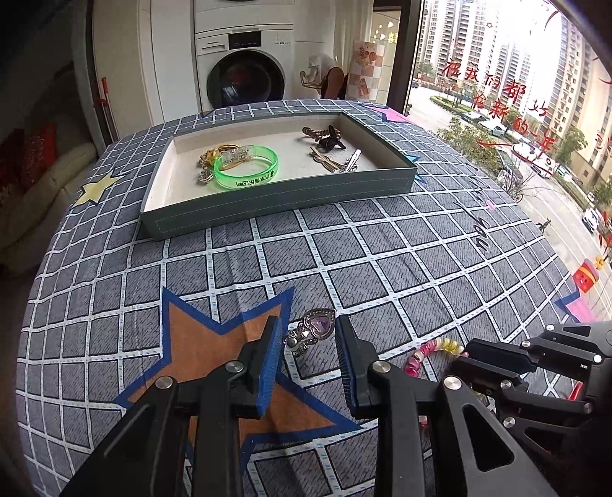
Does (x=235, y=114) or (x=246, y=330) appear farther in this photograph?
(x=235, y=114)

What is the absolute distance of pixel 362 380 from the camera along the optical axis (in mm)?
73

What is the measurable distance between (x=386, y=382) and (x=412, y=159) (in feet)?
1.16

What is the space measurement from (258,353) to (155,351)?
3.96 inches

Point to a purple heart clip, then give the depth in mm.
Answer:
(312, 331), 128 mm

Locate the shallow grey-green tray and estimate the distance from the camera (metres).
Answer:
(275,197), 0.206 metres

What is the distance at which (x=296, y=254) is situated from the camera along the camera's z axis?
19.1 centimetres

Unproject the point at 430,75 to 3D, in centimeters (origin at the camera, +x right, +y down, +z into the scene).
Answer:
(96.9, -148.1, 124.8)

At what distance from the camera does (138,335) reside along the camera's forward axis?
13.7cm

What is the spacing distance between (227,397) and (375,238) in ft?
0.59

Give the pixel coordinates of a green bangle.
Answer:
(247, 168)

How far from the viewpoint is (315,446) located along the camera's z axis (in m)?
0.10

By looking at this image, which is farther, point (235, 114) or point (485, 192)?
point (235, 114)

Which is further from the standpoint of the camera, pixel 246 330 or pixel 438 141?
pixel 438 141

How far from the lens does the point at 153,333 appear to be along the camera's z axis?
0.14 m

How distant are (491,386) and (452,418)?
92 mm

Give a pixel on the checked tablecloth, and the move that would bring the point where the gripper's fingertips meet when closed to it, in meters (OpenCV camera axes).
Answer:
(383, 260), offset (0.063, -0.036, 0.062)

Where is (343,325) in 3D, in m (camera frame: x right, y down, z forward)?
(0.016, 0.030, 0.108)

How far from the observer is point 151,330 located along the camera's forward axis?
0.463 ft

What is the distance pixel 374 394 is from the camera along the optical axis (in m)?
0.07

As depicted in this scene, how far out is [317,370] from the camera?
0.442 ft
